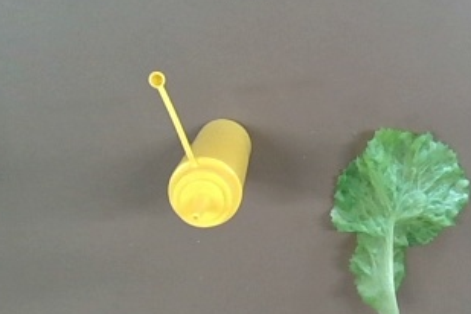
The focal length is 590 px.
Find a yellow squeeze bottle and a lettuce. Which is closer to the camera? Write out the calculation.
Yellow squeeze bottle: pixel (206, 186), depth ≈ 36.6 cm
Lettuce: pixel (406, 188), depth ≈ 51.2 cm
Depths: 36.6 < 51.2
Answer: yellow squeeze bottle
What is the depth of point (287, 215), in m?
0.535
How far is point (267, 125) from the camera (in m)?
0.510
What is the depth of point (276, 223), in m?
0.537
